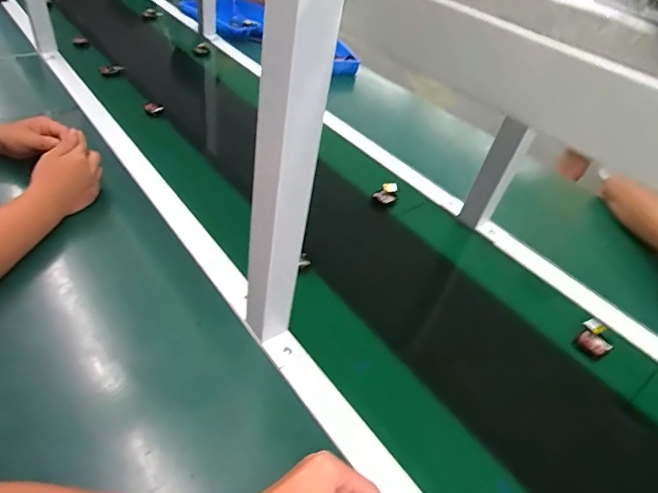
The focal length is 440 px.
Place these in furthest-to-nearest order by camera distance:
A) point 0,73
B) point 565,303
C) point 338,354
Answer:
point 0,73 > point 565,303 > point 338,354

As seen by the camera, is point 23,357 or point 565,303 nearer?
point 23,357

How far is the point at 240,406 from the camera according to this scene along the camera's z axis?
0.512m

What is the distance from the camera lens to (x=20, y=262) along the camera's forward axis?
55.5 centimetres

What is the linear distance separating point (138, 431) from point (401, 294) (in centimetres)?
57.6

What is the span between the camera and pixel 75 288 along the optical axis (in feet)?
1.756

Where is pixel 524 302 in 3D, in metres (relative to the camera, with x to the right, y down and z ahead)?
(0.343, 0.099, 0.797)

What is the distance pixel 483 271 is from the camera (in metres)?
0.811

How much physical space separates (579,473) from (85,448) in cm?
76.1

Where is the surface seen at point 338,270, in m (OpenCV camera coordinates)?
(0.017, 0.048, 0.880)

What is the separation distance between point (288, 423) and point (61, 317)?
0.305m

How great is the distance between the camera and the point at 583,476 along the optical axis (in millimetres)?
754

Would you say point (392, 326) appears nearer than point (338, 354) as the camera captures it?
No

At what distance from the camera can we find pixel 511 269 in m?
0.793

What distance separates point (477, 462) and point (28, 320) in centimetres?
53.9

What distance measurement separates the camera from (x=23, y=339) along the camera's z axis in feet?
1.623

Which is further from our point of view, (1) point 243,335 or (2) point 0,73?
(2) point 0,73

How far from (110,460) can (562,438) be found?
735 millimetres

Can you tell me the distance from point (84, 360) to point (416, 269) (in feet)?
1.995

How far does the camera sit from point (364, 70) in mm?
1234

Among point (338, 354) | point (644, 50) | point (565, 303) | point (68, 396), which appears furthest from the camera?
point (565, 303)

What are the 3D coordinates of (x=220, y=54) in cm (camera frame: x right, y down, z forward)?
(-29.9, -52.7, 117.4)

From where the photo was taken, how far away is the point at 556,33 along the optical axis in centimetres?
21.9
